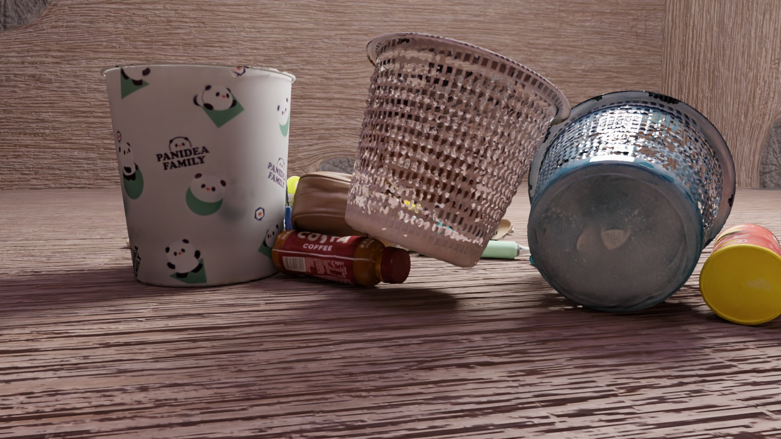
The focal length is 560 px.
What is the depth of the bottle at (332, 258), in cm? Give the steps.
Endpoints: (272, 248), (410, 268)
True size ≈ 16.5 cm
Size in pixels = √((410 - 272)² + (268 - 248)²) = 139 px
Distance = focal length · true size / size in pixels = 560 · 16.5 / 139 = 66.5 cm
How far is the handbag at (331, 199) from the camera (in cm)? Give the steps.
Endpoints: (299, 178), (366, 235)
True size ≈ 11.9 cm
Size in pixels = √((366 - 299)² + (235 - 178)²) = 88 px
Distance = focal length · true size / size in pixels = 560 · 11.9 / 88 = 75.7 cm
